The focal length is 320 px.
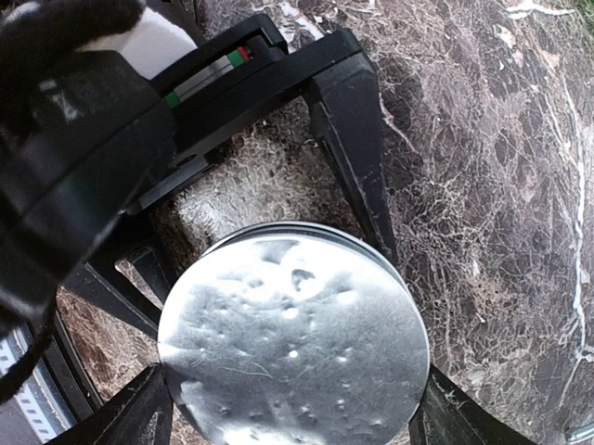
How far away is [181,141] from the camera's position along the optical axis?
0.281 ft

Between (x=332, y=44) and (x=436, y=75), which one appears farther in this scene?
(x=436, y=75)

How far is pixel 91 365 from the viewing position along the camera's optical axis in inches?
6.93

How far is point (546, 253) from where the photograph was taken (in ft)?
0.465

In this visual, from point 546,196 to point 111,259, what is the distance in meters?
0.223

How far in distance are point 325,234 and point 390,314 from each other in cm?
2.7

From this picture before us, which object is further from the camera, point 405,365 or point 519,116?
point 519,116

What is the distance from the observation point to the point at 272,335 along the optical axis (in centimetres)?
8.2

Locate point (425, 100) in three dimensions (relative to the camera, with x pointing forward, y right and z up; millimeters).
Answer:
(143, 70, 62)

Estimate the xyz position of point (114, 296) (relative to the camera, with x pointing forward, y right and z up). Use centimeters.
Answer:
(11.0, -6.8, -2.9)

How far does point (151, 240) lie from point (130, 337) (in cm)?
6.8

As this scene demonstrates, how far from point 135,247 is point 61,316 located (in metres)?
0.101

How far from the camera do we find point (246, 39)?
0.086 m

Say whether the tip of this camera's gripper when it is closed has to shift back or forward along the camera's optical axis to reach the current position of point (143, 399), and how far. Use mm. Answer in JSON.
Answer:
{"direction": "back", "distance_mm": 20}

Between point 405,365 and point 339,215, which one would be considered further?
point 339,215

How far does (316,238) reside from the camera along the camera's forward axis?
7.8 cm

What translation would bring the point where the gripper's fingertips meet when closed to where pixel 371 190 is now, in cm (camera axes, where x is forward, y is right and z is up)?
(0.7, 2.7, 6.3)

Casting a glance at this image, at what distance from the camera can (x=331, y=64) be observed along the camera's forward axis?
0.272 ft

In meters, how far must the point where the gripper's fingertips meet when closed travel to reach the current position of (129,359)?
0.132

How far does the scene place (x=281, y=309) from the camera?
81 mm

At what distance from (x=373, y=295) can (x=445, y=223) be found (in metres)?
0.093

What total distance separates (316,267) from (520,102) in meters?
0.157

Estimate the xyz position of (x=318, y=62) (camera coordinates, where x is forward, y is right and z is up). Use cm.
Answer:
(8.3, 0.9, 4.6)

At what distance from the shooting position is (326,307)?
0.079 m

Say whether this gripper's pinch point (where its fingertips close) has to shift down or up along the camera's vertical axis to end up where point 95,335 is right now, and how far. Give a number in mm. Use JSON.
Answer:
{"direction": "down", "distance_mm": 21}
